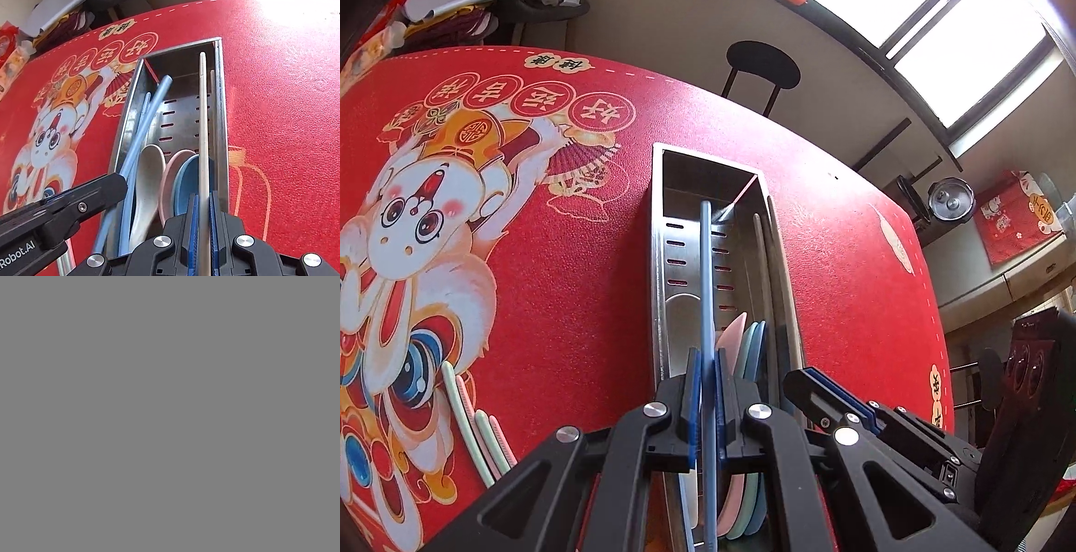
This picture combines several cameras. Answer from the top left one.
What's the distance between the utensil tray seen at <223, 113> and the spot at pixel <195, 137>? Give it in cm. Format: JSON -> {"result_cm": 5.3}
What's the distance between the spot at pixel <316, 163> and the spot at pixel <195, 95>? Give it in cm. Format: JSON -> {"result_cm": 14.0}
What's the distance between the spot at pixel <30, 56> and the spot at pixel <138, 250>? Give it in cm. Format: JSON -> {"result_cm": 95.7}
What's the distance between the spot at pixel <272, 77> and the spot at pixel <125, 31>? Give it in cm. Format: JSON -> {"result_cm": 32.4}
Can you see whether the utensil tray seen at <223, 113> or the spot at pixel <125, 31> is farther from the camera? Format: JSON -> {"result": "spot at pixel <125, 31>"}
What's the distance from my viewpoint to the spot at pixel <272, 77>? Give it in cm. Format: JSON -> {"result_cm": 20.1}
